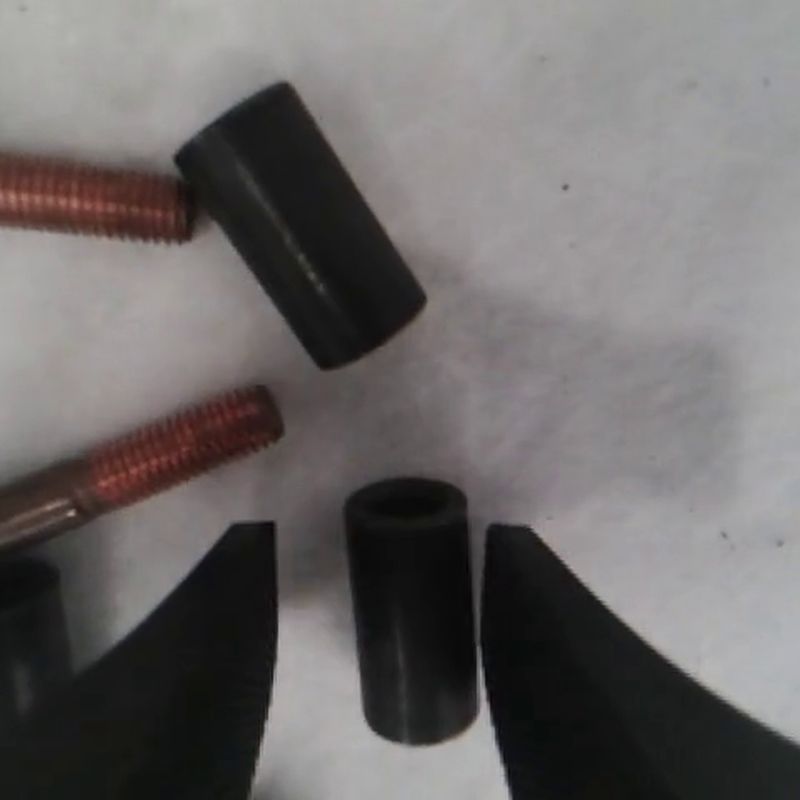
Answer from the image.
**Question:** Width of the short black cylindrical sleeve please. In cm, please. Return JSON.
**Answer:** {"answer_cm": 1.7}

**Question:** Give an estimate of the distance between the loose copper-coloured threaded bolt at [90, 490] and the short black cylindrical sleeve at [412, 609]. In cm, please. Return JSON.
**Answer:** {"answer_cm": 4.6}

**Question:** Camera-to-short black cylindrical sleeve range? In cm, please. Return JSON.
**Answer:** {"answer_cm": 10.9}

